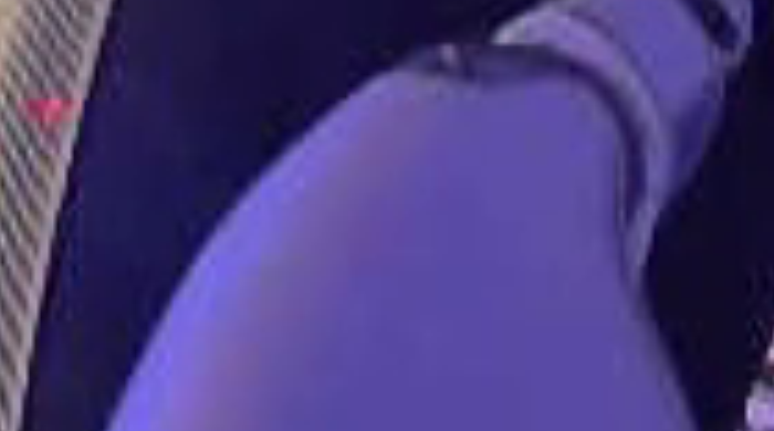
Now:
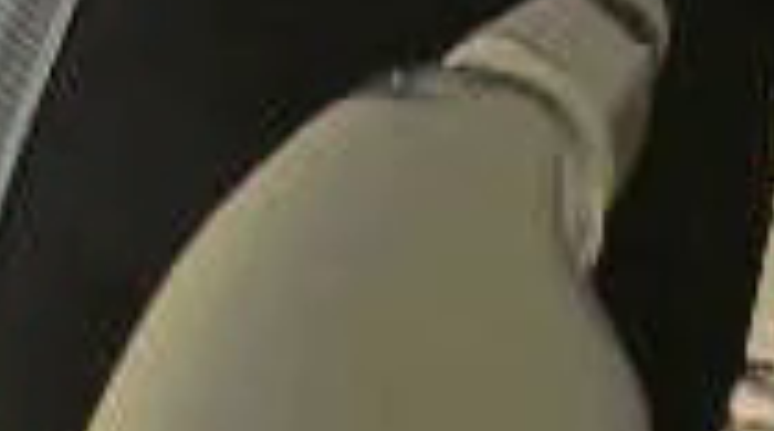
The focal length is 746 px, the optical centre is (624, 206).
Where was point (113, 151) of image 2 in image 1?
out of view
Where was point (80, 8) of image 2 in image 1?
out of view
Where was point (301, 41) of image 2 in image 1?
out of view
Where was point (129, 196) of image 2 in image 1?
out of view
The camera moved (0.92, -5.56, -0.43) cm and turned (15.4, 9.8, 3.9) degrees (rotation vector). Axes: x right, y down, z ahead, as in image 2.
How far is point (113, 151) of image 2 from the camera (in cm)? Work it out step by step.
Same point in image 1: out of view, so can't triangulate
Estimated depth ≈ 102.3 cm
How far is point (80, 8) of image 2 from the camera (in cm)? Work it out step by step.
Same point in image 1: out of view, so can't triangulate
Estimated depth ≈ 125.6 cm
